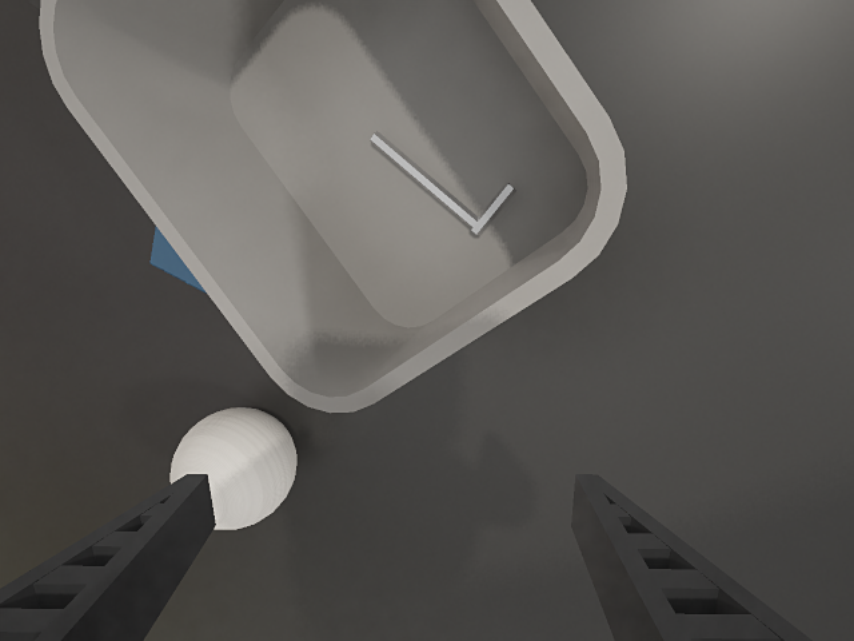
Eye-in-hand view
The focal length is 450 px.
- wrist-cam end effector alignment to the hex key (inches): 0.4 to the right, 2.4 up
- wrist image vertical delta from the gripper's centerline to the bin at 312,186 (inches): 2.5 up
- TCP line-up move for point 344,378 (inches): 0.7 to the left, 0.3 up
